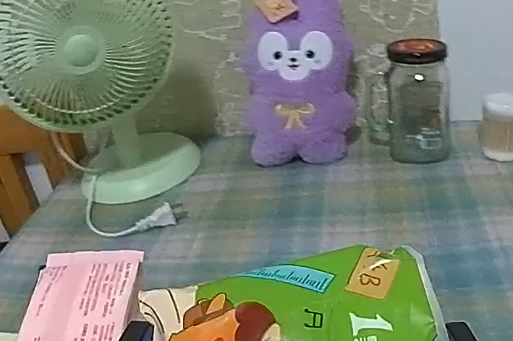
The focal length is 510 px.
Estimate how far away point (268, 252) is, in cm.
49.1
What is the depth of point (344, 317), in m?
0.11
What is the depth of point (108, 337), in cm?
13.5
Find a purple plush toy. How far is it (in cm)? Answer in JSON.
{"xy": [299, 58], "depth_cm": 58.7}
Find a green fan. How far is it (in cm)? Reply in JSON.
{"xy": [79, 28], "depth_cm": 45.8}
